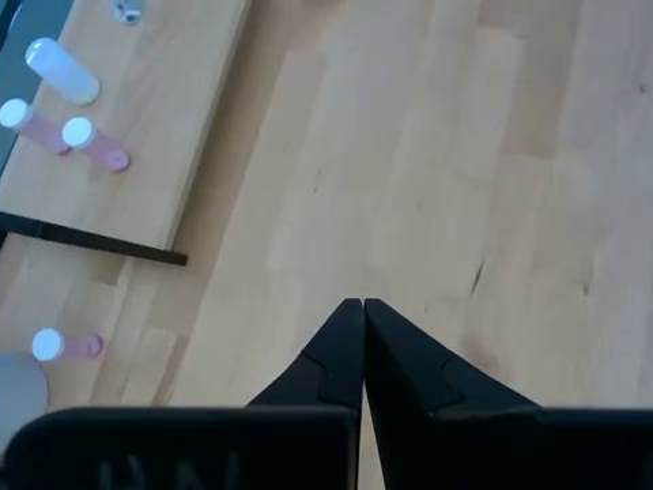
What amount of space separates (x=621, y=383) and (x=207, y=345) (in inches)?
13.99

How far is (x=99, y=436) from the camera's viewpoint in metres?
0.03

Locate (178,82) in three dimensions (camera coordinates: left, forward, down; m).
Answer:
(0.146, 0.432, -0.160)

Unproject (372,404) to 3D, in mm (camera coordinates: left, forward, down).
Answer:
(-10, 93, 34)

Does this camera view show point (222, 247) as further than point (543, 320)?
Yes

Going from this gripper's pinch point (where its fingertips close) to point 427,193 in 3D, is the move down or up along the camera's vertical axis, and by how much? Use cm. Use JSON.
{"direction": "up", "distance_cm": 6.8}

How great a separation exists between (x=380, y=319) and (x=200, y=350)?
35.2cm

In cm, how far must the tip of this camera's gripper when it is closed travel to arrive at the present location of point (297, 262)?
31.0

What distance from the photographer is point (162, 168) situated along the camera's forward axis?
0.41m

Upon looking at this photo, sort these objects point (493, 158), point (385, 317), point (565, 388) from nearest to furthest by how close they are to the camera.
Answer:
point (385, 317), point (565, 388), point (493, 158)

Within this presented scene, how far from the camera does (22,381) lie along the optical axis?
39.6cm

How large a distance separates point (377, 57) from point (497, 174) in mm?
173

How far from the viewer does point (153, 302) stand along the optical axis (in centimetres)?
42.7

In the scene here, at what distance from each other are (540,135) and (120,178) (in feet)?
1.31

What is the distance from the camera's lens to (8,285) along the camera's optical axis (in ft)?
1.49

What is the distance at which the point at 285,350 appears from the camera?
15.71 inches

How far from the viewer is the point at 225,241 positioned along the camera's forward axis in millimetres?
432

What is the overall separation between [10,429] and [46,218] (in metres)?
0.19

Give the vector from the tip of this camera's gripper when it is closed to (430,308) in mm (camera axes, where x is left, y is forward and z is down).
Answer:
(-83, 281, 36)

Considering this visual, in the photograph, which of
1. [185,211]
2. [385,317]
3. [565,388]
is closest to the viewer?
[385,317]

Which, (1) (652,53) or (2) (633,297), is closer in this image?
(2) (633,297)

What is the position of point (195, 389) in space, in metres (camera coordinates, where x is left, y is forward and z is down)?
(0.121, 0.402, 0.134)

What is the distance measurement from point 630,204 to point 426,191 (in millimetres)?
177

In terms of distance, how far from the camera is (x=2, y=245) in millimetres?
465

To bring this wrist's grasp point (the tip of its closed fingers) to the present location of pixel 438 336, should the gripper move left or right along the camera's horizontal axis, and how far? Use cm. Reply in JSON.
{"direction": "right", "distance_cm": 8.9}

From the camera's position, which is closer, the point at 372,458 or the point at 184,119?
the point at 372,458

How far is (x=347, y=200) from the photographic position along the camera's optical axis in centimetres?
42.5
